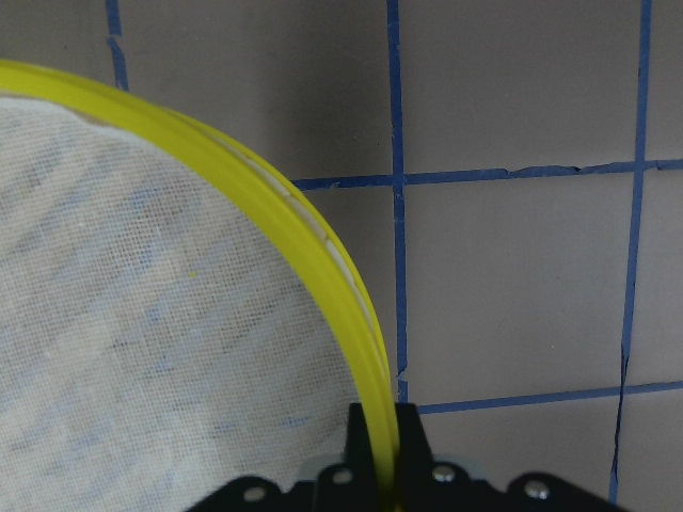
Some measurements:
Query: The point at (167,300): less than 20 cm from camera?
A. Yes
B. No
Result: A
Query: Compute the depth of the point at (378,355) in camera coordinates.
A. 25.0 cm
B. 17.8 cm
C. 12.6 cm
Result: C
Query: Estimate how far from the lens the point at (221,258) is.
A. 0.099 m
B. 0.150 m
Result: B
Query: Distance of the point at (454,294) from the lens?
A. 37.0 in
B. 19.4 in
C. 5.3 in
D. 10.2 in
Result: B
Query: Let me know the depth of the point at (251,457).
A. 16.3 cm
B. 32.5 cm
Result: A
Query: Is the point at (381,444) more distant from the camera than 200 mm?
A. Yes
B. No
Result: B
